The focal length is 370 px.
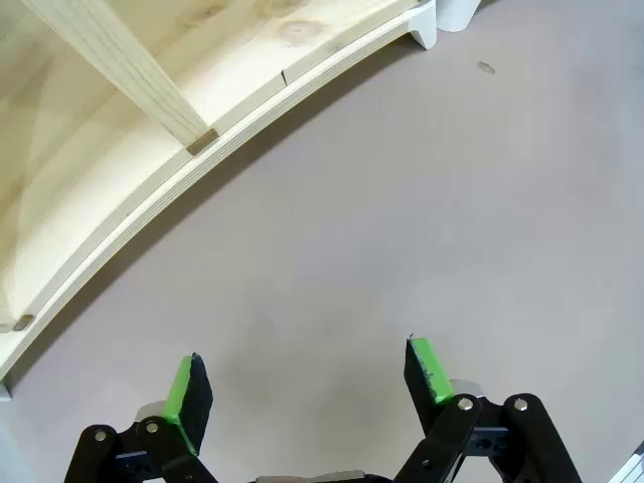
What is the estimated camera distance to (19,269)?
0.644ft

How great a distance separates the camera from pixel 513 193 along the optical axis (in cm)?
23.9

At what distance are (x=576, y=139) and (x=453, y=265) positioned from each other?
15.6 cm

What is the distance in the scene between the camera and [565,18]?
252 mm

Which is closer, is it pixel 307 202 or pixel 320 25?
pixel 320 25

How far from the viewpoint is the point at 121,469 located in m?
0.08

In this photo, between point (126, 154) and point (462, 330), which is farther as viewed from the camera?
point (462, 330)

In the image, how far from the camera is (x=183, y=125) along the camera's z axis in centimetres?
17.9

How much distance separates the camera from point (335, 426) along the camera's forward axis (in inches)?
9.10

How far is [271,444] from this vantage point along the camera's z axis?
0.23 metres

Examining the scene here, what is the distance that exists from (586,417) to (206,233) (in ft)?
1.08

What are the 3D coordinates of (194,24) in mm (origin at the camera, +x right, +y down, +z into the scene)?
(-86, -150, 204)

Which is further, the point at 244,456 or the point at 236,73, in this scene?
the point at 244,456

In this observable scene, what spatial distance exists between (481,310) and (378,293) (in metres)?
0.07

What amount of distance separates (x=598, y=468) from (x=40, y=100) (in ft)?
1.82

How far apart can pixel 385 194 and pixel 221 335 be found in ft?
0.50

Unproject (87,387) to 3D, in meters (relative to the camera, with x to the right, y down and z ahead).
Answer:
(-0.201, 0.121, 0.251)

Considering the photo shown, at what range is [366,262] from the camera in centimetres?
24.3

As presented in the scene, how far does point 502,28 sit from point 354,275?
0.838 feet

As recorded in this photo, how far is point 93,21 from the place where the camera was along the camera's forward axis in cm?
9.2

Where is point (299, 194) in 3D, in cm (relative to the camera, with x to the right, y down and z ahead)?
(-1.6, -3.6, 25.3)
